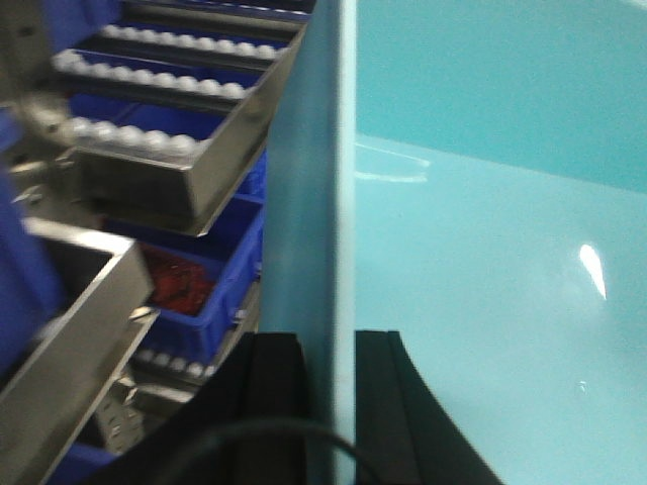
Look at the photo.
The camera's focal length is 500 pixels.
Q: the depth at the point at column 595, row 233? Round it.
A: 25cm
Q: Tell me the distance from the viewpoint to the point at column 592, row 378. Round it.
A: 23cm
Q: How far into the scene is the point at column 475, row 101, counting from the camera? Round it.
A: 24cm
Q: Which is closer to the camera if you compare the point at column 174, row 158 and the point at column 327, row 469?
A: the point at column 327, row 469
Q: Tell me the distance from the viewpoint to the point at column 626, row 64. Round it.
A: 23cm
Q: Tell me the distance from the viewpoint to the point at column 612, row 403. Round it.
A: 22cm
